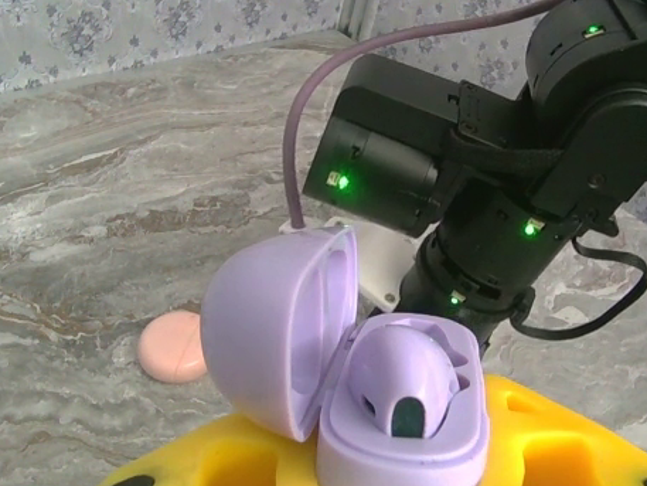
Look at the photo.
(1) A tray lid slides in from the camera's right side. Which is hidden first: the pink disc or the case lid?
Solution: the case lid
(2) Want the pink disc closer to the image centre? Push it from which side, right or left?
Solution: left
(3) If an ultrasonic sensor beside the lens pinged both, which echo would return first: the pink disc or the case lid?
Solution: the case lid
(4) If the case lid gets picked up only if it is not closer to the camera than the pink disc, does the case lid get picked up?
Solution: no
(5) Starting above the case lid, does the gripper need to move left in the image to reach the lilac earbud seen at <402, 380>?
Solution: no
